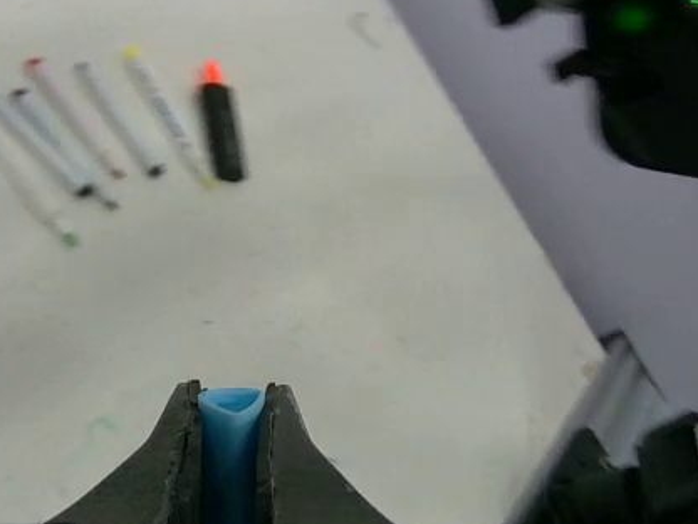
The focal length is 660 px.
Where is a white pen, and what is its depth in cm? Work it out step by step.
Location: (119, 125)
Opposite edges: (76, 64), (157, 175)
Apparent size = √((157 - 76)² + (175 - 64)²) = 137 px
Actual size ≈ 8.9 cm
Distance = focal length × actual size / apparent size = 660 × 8.9 / 137 = 42.9 cm
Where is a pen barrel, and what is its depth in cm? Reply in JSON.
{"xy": [217, 96], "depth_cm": 47.1}
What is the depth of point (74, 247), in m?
0.367
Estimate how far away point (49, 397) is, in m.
0.324
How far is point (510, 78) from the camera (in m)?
0.743
